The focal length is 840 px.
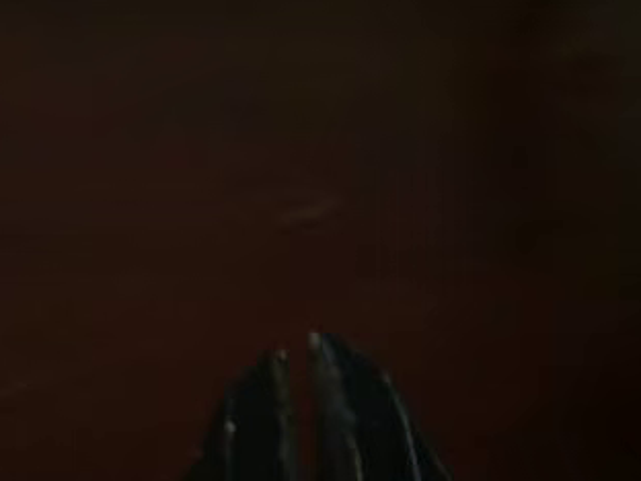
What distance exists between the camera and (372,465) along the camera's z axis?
83 mm

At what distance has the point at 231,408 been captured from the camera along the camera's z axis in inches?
3.61

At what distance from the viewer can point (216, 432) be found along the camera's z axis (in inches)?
3.49

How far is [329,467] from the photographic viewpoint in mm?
86
